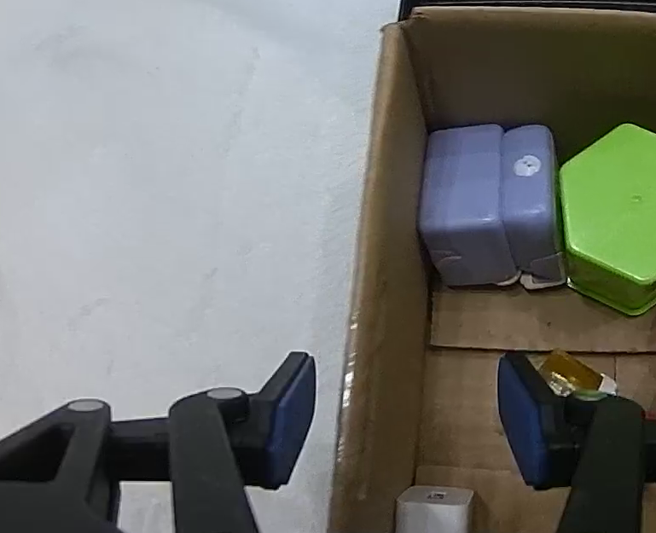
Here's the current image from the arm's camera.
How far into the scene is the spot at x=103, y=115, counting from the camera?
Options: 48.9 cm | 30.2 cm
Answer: 30.2 cm
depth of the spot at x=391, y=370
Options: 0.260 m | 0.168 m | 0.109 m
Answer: 0.168 m
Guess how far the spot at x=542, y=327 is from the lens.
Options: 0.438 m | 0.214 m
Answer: 0.214 m
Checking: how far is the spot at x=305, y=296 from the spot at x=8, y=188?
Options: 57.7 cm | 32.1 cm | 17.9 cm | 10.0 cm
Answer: 17.9 cm
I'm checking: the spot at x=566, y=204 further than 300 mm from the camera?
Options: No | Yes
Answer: No
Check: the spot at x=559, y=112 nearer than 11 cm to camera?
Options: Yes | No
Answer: No
